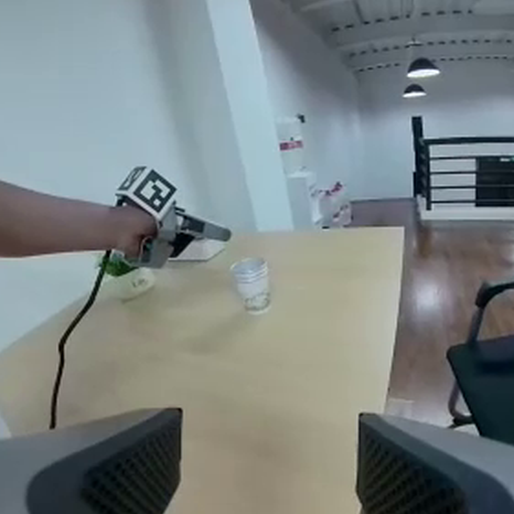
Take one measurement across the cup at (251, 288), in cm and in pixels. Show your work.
Actual size ~ 10.3 cm
Edges: (251, 258), (251, 310)
Size in pixels = 310 - 258 = 52 px
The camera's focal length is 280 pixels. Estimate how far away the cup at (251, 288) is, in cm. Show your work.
Depth = focal length * actual size / size in pixels = 280 * 10.3 / 52 = 55.5 cm
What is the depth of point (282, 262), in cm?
78.6
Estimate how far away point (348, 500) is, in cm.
23.3
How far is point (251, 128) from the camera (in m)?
1.34
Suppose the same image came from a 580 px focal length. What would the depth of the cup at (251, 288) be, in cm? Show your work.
Depth = focal length * actual size / size in pixels = 580 * 10.3 / 52 = 114.9 cm
